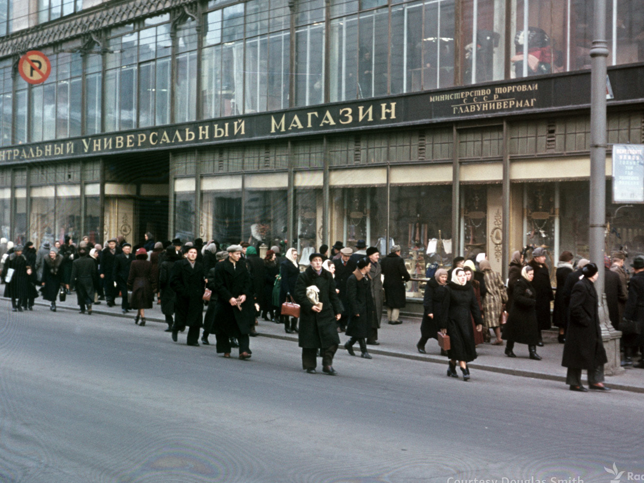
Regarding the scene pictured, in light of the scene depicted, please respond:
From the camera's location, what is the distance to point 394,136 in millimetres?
20026

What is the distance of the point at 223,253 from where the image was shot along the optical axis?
15.8 metres

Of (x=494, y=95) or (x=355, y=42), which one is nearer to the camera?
(x=494, y=95)

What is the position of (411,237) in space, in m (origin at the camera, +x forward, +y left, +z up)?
(19.65, -2.28, 0.11)

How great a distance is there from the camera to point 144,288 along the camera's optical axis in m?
18.0

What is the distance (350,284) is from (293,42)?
11427mm

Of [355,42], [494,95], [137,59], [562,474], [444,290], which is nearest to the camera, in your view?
[562,474]

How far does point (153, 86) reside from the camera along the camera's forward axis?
27.7 m

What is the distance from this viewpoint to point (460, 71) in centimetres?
1848

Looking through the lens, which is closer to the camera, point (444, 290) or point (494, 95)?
point (444, 290)

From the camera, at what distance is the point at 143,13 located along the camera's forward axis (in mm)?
27796

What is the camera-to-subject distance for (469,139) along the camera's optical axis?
1837cm

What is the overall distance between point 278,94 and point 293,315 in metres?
12.7

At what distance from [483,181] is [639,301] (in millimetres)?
6003

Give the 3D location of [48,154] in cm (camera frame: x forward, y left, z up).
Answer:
(3290, 1154, 369)

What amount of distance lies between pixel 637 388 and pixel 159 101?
68.1 feet

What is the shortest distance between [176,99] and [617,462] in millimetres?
22597

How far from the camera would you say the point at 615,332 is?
11.9 meters

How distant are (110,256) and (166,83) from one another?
313 inches

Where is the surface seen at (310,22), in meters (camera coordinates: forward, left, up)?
(22.28, 0.34, 6.28)

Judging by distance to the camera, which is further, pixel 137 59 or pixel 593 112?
pixel 137 59

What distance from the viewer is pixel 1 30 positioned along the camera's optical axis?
35.7 m

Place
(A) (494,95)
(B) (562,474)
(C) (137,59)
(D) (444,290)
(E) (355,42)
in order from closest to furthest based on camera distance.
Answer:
(B) (562,474) → (D) (444,290) → (A) (494,95) → (E) (355,42) → (C) (137,59)
